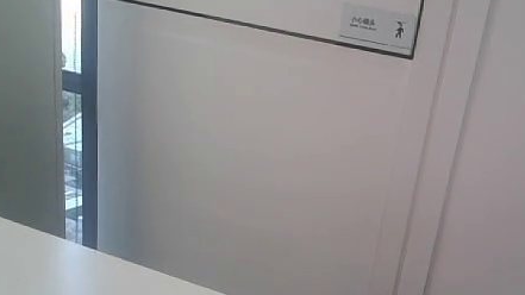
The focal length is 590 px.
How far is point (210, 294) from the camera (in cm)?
88.8
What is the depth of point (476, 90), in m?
1.15
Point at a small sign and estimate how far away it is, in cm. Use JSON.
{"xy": [377, 24], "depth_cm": 119.1}
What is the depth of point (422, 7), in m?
1.15
